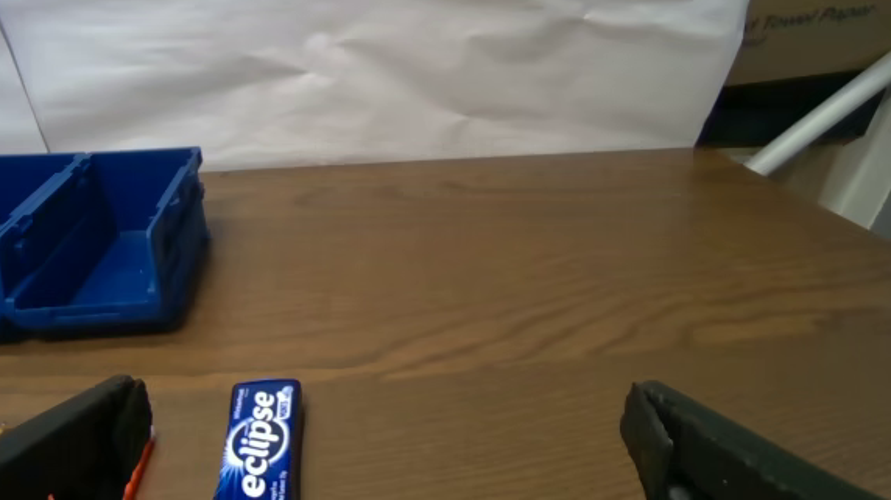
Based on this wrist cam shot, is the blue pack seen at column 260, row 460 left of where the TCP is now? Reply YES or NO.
YES
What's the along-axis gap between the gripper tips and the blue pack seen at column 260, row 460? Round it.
9 cm
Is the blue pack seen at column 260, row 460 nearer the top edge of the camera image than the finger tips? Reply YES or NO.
NO
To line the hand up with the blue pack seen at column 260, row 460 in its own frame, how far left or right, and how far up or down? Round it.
left by 7 cm, then down by 15 cm
